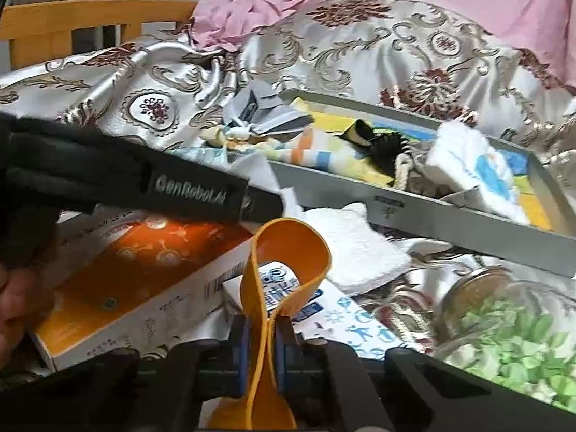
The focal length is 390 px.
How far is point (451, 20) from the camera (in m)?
0.569
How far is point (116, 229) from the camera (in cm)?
19.6
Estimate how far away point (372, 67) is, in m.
0.524
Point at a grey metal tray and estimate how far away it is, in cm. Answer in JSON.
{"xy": [556, 249], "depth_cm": 24.2}
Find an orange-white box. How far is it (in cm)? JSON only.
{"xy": [156, 280], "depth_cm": 17.5}
